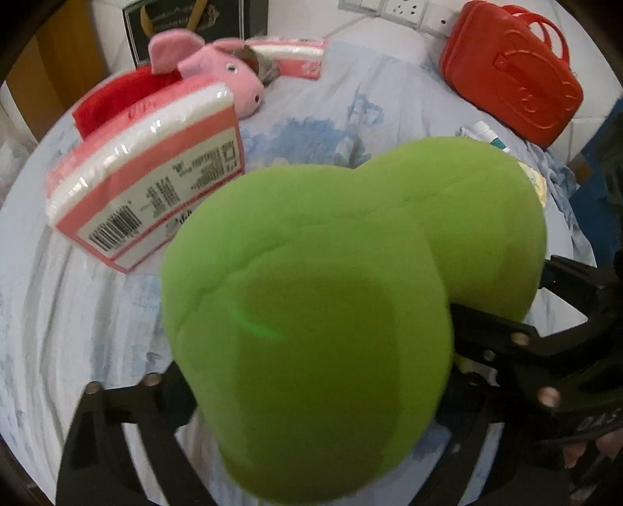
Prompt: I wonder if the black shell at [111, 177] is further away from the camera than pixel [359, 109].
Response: Not in the image

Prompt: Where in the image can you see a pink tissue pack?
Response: [148, 183]

